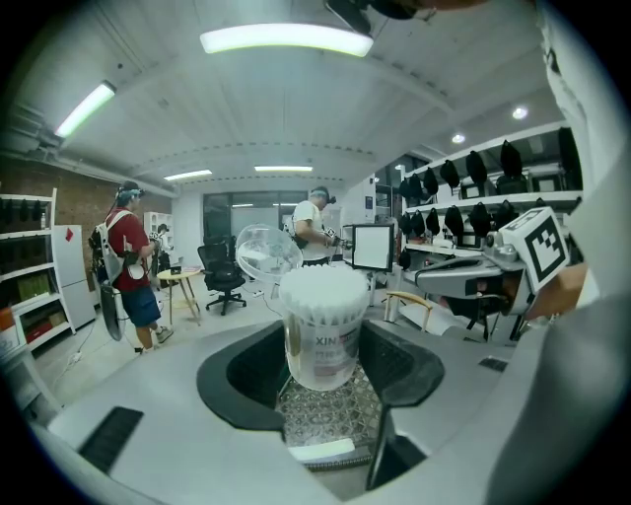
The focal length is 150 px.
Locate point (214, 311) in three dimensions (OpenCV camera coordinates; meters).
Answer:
(-1.658, 0.961, 1.970)

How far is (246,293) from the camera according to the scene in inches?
108.13

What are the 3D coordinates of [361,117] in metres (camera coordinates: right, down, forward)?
(0.618, -1.969, 1.738)

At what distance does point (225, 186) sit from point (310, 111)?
12.211ft

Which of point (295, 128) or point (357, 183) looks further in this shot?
point (357, 183)

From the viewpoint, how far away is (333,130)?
2107 mm

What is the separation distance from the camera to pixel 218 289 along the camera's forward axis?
1.90 meters

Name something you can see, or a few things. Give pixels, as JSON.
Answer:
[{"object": "clear round cotton swab container", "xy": [319, 336]}]

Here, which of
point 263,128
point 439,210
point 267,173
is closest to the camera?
point 439,210

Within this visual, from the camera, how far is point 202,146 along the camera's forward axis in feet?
6.71

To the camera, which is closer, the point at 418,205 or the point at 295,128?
the point at 418,205

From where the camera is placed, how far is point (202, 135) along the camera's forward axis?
1755mm

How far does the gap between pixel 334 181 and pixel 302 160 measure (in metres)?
1.75

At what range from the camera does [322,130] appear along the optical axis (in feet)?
6.91

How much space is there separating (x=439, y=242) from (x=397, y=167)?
5.98 meters

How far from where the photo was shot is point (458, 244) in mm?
1134

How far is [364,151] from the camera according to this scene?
2.72 meters

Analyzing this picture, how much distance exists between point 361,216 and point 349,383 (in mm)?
5024
